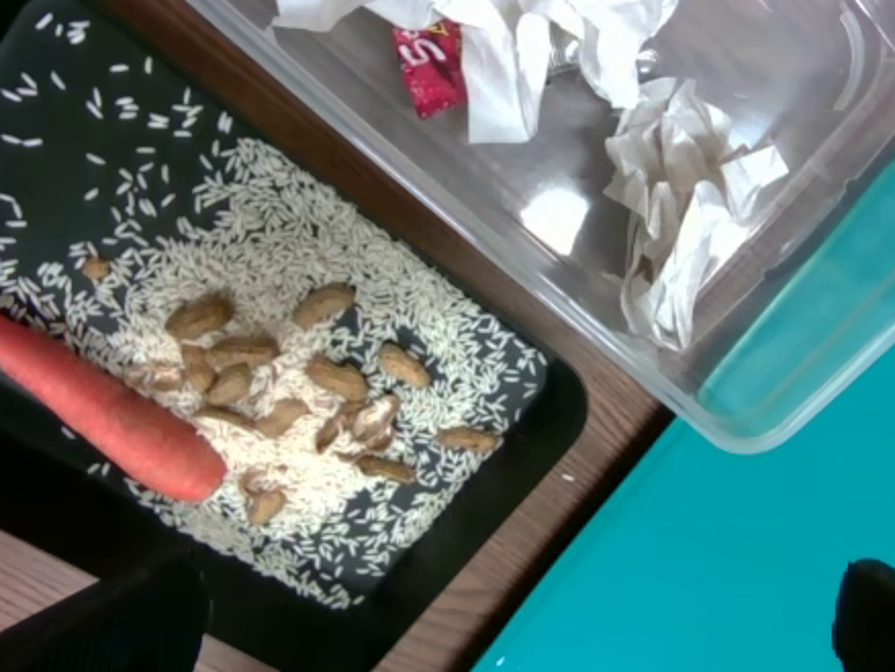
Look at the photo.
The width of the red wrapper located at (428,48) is two centimetres.
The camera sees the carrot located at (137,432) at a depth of twenty-seven centimetres.
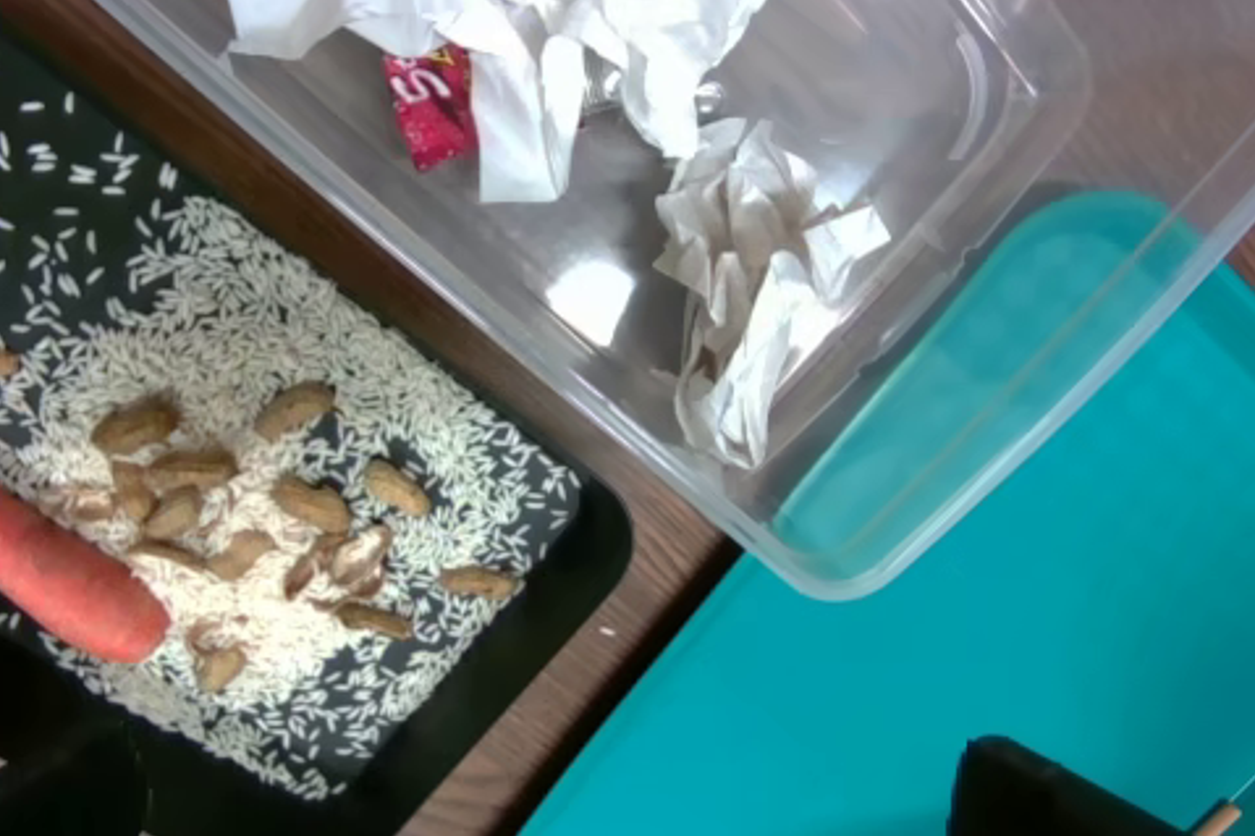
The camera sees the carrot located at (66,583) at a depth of twenty-seven centimetres.
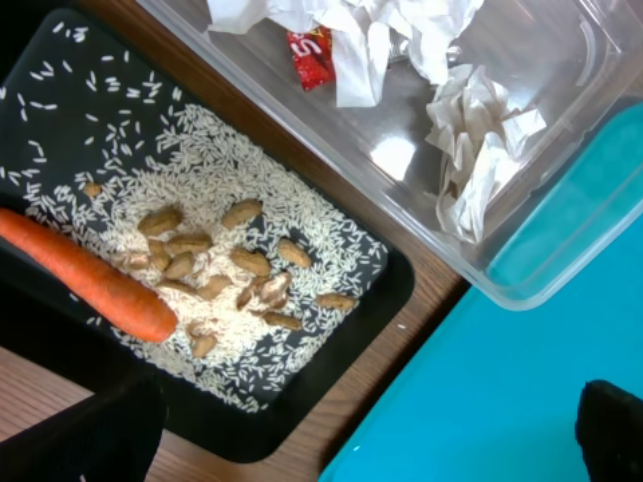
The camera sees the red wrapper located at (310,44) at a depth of twenty-two centimetres.
